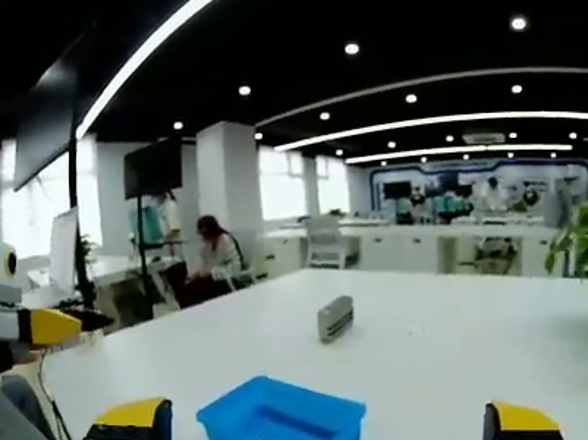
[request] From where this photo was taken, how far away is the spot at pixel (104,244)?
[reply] Approximately 153.0 inches.
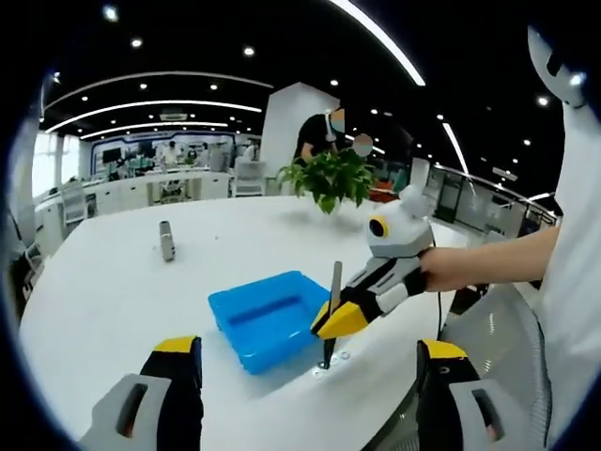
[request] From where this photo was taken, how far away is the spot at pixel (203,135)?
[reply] Approximately 175.2 inches.
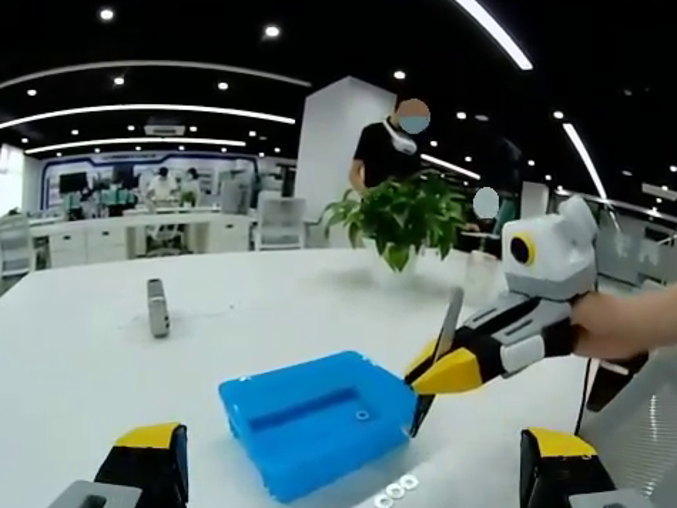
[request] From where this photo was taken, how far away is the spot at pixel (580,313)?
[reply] Approximately 6.7 inches.
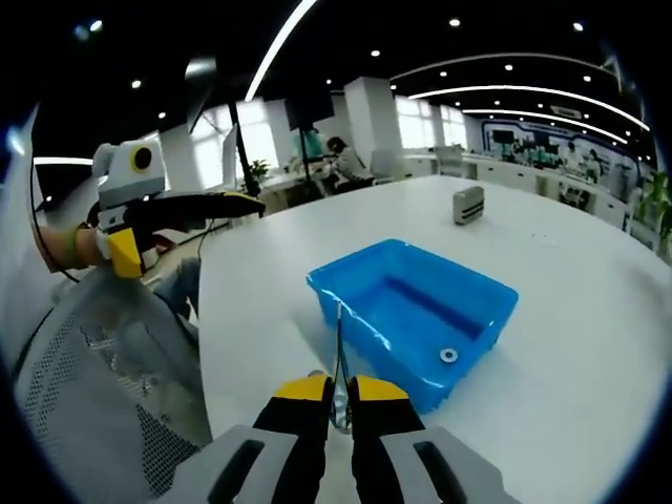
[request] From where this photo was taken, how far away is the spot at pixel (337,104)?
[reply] Approximately 151.5 inches.
